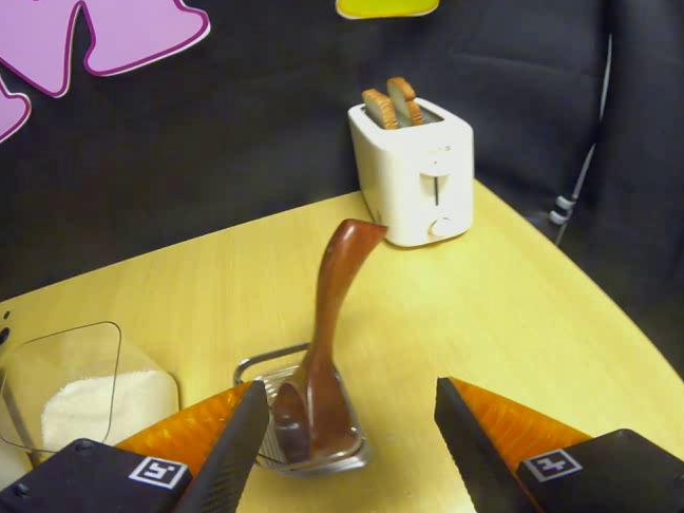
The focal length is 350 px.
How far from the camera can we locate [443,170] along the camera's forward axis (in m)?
0.345

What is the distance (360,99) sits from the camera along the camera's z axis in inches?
17.62

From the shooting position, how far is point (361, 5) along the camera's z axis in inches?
12.57

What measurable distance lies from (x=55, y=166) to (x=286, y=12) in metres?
0.393

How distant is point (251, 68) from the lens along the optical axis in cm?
35.3

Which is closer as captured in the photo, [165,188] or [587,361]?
[587,361]

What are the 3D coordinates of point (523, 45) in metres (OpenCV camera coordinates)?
(0.295, -0.381, 0.386)

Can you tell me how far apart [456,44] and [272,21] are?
0.273m

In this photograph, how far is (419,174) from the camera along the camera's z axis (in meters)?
0.349

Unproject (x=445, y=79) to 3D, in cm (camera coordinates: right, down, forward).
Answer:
(16.3, -31.0, 44.2)

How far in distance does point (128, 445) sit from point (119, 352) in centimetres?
23.5

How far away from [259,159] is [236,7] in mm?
258

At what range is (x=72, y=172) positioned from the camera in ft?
1.178

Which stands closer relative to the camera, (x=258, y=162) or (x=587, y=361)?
(x=587, y=361)

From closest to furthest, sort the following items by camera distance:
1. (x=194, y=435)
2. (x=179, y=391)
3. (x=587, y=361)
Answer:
(x=194, y=435) < (x=587, y=361) < (x=179, y=391)

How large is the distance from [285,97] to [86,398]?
51.7 centimetres

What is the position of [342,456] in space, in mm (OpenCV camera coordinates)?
(1, 148, 185)

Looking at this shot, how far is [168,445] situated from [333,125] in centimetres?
48.8

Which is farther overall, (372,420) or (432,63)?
(432,63)

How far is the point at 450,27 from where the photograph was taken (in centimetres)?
36.8

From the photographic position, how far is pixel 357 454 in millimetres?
195

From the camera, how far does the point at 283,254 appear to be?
485 millimetres

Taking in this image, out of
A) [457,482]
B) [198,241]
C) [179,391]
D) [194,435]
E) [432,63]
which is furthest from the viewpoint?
[198,241]
